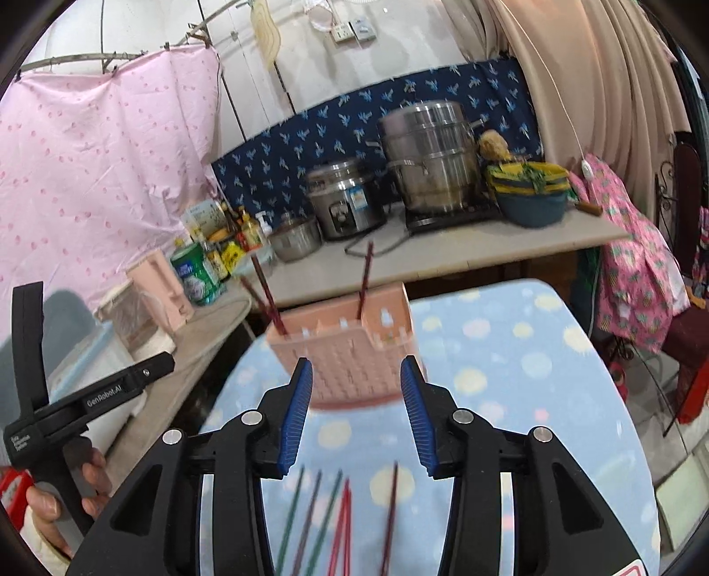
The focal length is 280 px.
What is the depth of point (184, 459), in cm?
5.6
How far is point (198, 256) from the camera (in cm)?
80.7
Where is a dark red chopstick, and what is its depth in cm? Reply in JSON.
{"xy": [395, 480], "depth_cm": 26.3}
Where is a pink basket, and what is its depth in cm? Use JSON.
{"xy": [355, 359], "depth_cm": 33.0}
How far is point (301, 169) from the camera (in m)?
1.07
